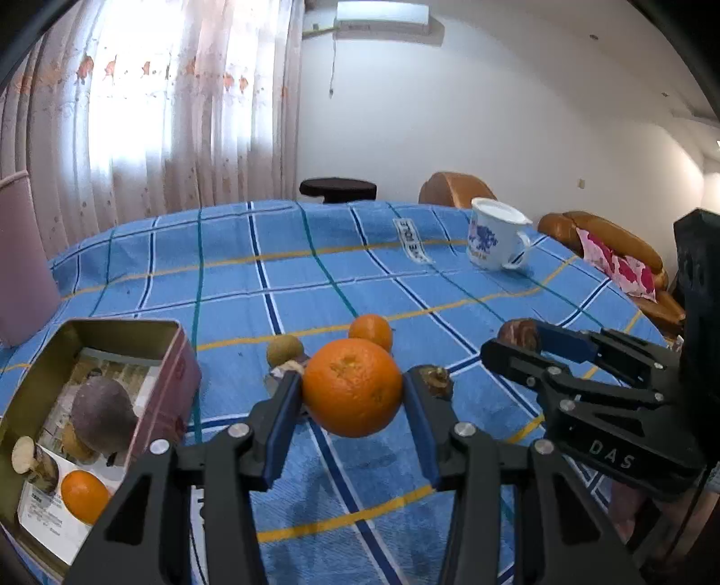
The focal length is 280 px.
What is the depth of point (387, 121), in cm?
199.8
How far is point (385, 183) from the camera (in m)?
2.306
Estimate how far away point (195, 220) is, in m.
0.337
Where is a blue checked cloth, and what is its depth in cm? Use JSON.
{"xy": [351, 510], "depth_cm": 11.8}
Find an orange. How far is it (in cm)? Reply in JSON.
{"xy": [351, 380], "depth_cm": 10.8}
